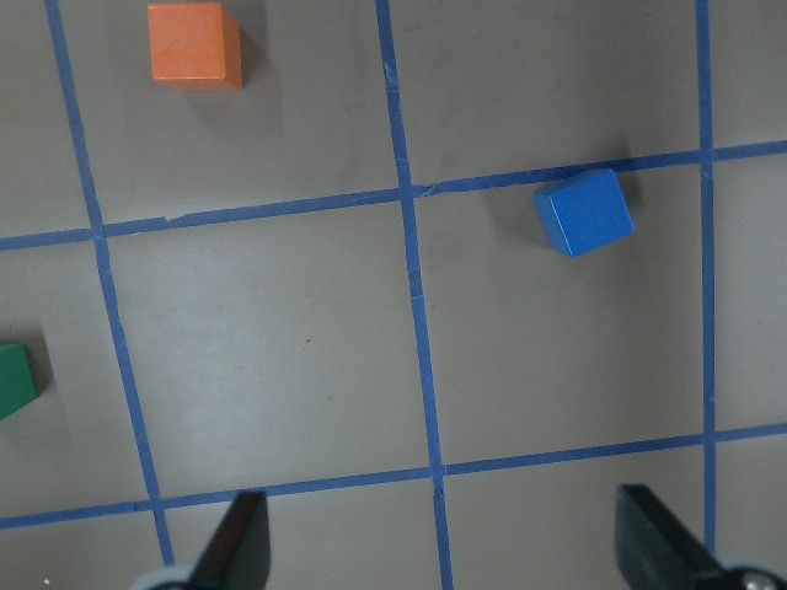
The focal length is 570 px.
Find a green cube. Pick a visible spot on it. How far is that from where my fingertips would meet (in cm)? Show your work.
Where the fingertips would meet: at (438, 500), depth ≈ 16.0 cm
Green cube: at (17, 390), depth ≈ 45.2 cm
Forward = object depth − fingertip depth = 45.2 − 16.0 = 29.2 cm
Right of the fingertips ≈ -31.2 cm
Down from the fingertips ≈ 1.8 cm
Straight-line distance = √(forward² + right² + down²) = √(29.2² + (-31.2)² + 1.8²) = 42.8 cm
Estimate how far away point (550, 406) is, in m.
0.484
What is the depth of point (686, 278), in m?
0.465
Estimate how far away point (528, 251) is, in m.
0.459
